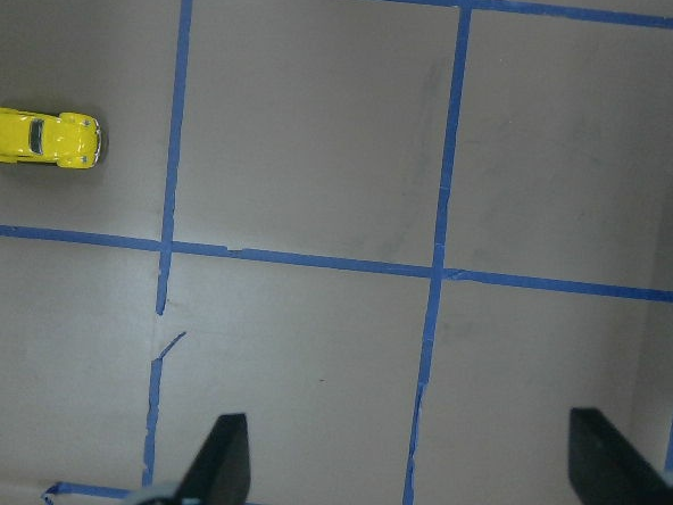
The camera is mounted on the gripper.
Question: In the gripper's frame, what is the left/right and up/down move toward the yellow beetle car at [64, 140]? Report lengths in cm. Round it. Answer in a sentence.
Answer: The sideways and vertical offset from the gripper's axis to the yellow beetle car at [64, 140] is 27 cm to the left and 10 cm up.

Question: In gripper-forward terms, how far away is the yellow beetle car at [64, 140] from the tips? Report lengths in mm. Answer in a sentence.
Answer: In the gripper's forward direction, the gap from the tips to the yellow beetle car at [64, 140] measures 298 mm.

